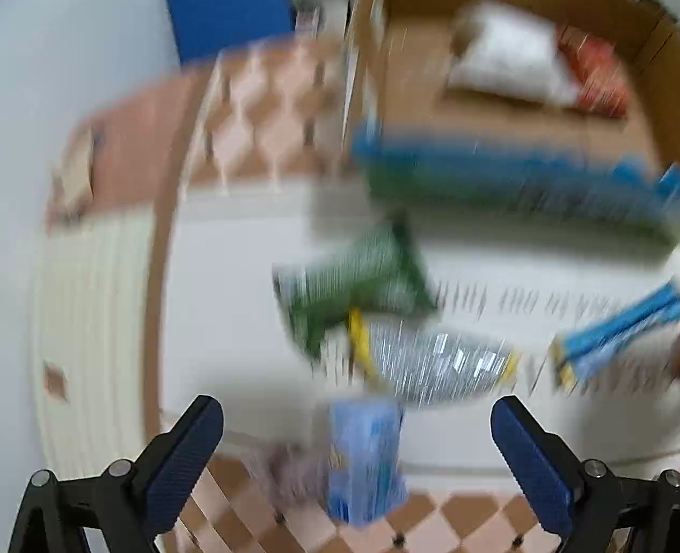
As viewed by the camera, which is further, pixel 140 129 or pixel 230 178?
pixel 140 129

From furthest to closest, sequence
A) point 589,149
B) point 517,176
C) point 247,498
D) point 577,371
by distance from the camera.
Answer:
1. point 247,498
2. point 589,149
3. point 577,371
4. point 517,176

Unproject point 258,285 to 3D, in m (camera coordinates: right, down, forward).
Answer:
(-0.073, 0.008, 0.290)

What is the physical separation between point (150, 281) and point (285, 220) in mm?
174

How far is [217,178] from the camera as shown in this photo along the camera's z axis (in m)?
0.322

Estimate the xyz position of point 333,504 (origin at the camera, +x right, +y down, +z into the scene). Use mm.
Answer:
(-7, 157, 189)

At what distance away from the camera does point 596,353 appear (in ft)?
0.648

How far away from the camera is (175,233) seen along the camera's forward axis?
0.324 metres

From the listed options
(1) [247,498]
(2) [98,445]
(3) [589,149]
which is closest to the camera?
(3) [589,149]

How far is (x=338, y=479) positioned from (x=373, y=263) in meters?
0.151

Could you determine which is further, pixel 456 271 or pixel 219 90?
pixel 219 90

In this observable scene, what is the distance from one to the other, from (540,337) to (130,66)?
2.786 feet

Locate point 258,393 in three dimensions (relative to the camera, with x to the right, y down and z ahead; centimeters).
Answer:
(-7.4, 10.3, 27.4)

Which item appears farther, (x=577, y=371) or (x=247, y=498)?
(x=247, y=498)

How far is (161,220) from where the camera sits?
0.333 meters

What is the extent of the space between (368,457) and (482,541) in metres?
0.165

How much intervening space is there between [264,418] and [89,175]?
0.442 m

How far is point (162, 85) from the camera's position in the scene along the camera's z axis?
384 mm

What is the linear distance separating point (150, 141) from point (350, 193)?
0.299 m

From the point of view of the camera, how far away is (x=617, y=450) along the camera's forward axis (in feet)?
0.613

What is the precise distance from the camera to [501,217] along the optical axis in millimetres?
248

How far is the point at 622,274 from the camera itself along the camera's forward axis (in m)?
0.214

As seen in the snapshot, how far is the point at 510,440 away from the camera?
84 millimetres
